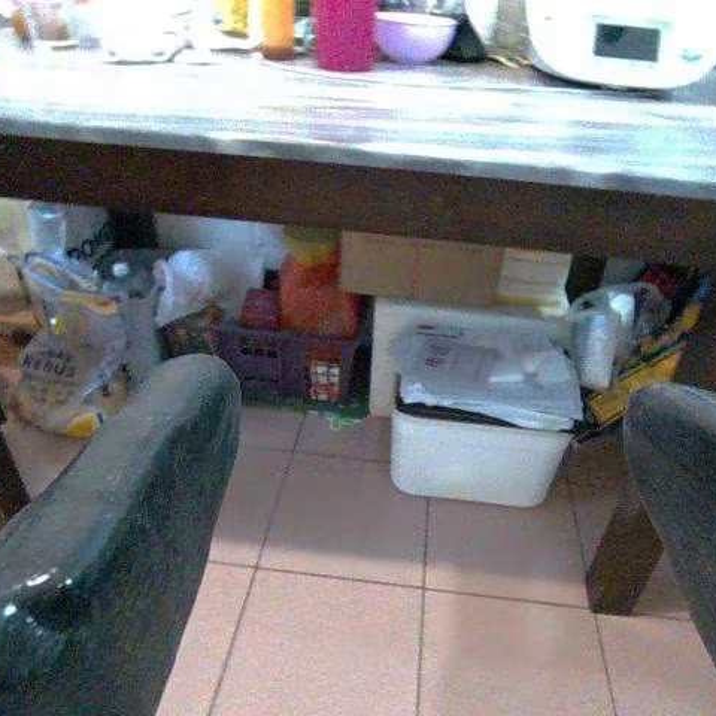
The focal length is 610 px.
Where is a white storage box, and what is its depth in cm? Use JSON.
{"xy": [443, 458], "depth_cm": 106.9}
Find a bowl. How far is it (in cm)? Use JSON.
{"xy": [410, 38], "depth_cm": 92.2}
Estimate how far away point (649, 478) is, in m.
0.096
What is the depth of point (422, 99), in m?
0.734
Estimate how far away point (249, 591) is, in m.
0.965
